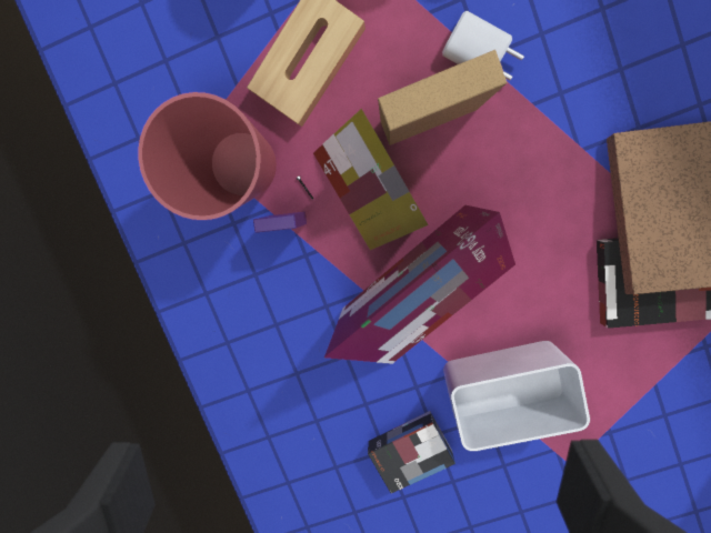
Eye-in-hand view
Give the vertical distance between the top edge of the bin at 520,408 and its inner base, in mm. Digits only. 62
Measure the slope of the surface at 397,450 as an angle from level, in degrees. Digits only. 0
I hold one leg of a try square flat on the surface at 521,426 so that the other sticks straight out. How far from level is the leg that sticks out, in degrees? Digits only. 0
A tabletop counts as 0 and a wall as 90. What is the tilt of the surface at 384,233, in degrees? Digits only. 50
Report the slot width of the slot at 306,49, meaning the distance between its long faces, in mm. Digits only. 11
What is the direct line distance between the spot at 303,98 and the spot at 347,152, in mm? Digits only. 64
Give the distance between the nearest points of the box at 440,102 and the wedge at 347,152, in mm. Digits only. 8
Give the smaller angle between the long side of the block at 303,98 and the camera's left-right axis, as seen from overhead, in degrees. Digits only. 55
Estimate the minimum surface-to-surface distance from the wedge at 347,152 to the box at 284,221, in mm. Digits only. 35
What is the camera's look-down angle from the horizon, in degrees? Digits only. 80
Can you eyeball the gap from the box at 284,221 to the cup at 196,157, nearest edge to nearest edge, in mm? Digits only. 15
